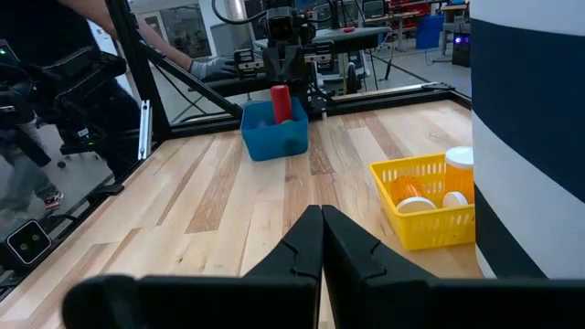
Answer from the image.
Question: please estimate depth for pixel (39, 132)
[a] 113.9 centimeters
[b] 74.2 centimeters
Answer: [b]

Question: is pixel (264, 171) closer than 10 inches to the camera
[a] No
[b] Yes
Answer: [a]

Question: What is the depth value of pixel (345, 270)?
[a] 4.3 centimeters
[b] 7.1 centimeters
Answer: [b]

